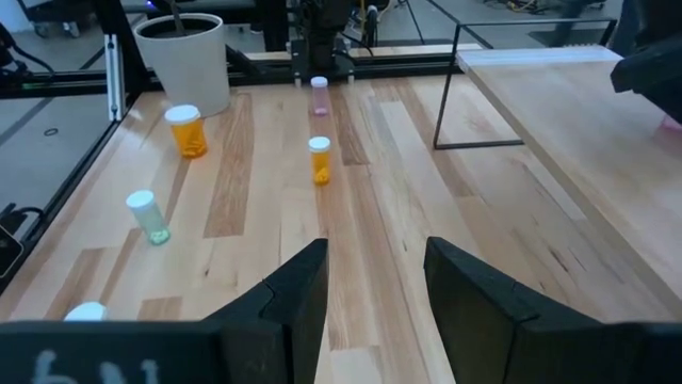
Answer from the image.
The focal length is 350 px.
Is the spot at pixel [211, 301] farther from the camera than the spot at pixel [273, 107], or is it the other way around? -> The spot at pixel [273, 107]
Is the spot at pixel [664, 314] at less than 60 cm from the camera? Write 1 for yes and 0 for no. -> 1
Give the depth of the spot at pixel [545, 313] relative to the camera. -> Around 6.1 cm
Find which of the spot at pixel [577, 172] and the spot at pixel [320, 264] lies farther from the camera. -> The spot at pixel [577, 172]
